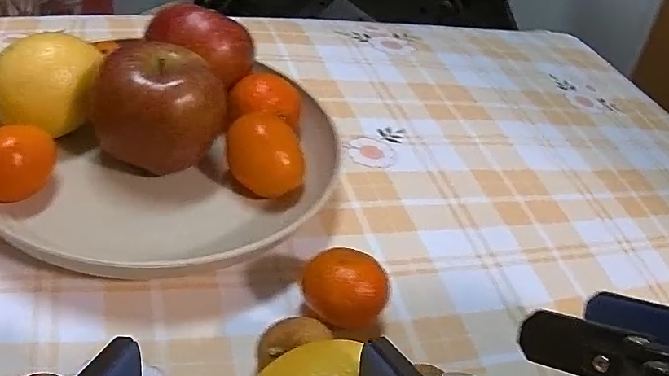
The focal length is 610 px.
Q: Which horizontal direction must the beige plate at (106, 220) itself travel to be centred in the picture?
[A] left
[B] right
A: B
Q: Find the tangerine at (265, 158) in the image. Is the beige plate at (106, 220) to the right or left of it?
[A] left
[B] right
A: A
Q: is a 20 mm opening between the fingers too small for the tangerine?
[A] No
[B] Yes
A: B
Q: Which direction on screen, down or up, brings the tangerine to the beige plate at (106, 220)?
[A] up
[B] down
A: B
